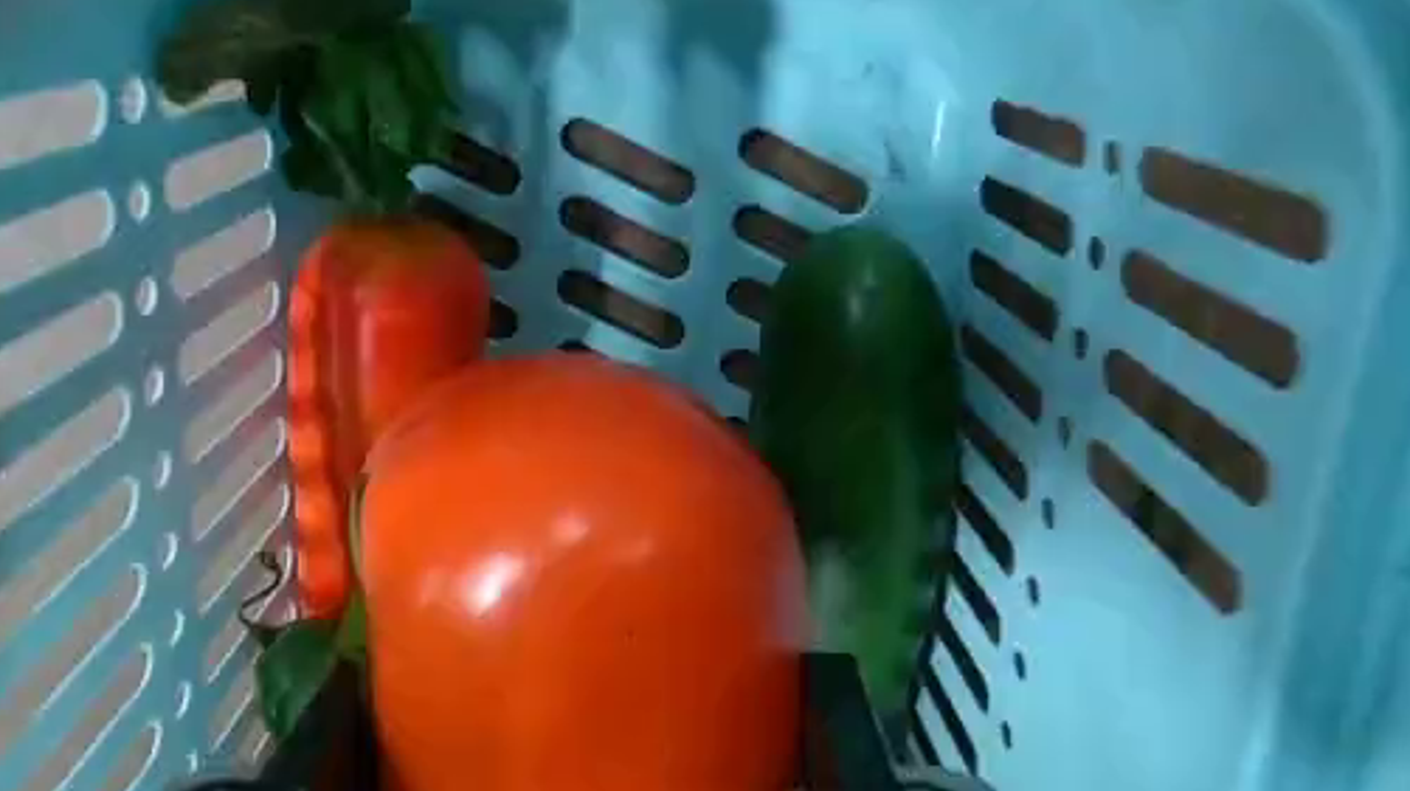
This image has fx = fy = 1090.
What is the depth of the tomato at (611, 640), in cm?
14.5
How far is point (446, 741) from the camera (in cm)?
13.4
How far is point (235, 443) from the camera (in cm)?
22.3
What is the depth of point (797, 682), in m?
0.148
